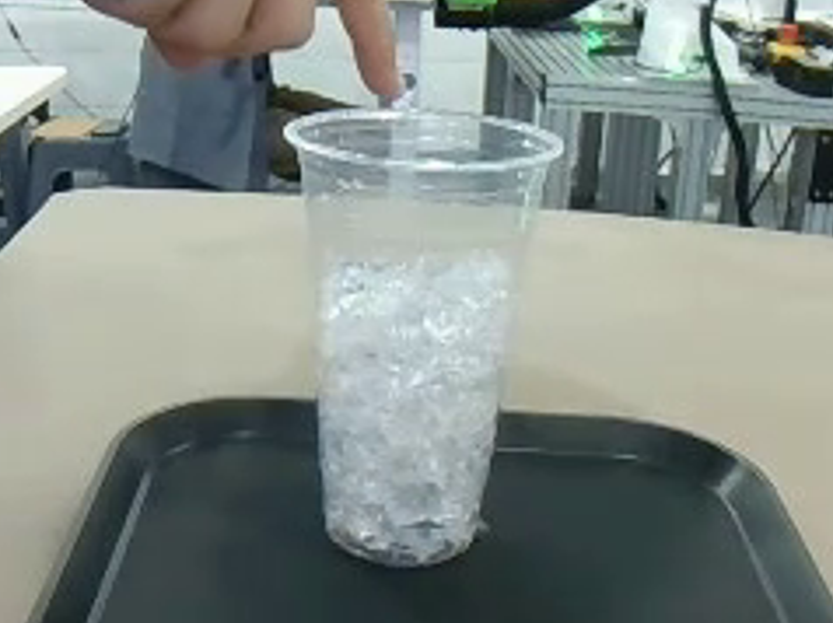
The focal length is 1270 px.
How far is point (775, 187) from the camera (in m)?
2.422
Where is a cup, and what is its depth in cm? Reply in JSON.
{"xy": [425, 201], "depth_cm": 37.5}
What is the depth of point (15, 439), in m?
0.537
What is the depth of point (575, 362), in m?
0.624
